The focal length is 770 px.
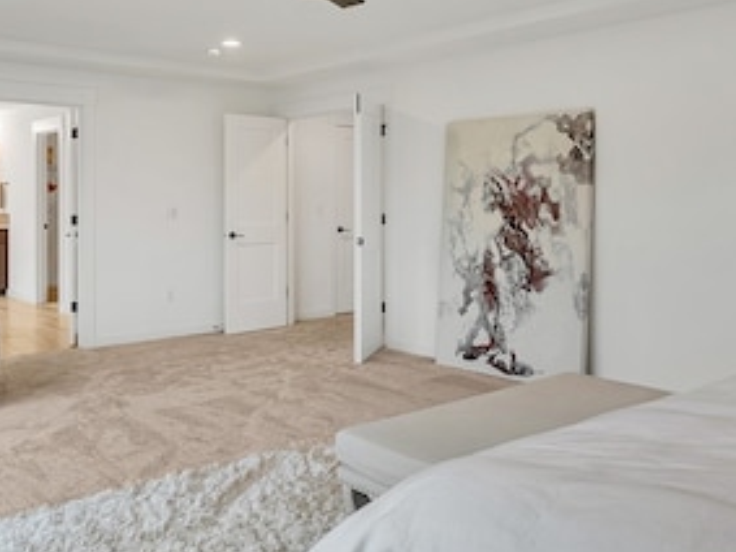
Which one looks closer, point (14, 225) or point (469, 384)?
point (469, 384)

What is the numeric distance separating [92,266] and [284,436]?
3.19 meters

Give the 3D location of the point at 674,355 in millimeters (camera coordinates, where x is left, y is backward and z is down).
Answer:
(-1814, -4720, 458)

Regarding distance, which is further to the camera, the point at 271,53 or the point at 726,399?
the point at 271,53

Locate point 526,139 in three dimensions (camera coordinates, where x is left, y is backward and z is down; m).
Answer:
(-1.09, -5.34, -0.96)

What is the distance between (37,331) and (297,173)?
302cm

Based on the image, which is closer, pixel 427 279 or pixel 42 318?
pixel 427 279

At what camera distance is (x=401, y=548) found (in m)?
1.50

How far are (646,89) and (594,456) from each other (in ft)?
11.9

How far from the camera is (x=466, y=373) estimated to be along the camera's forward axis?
223 inches

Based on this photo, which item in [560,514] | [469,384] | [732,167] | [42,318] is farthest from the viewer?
[42,318]

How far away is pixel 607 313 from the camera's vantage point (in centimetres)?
504

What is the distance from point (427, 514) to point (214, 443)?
8.57ft

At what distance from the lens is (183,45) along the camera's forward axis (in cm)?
567

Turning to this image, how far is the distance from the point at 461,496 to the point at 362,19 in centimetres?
402

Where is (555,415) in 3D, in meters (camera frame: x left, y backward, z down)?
(-0.67, -2.87, 0.50)

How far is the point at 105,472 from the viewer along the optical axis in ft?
11.5

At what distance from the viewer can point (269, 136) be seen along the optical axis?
7418mm

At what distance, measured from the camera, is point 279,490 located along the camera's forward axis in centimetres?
325

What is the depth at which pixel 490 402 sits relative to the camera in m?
3.00

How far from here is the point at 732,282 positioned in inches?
176

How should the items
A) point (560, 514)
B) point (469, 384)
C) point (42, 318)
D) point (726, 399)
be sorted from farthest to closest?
point (42, 318) → point (469, 384) → point (726, 399) → point (560, 514)

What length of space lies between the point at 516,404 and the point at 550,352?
7.67ft
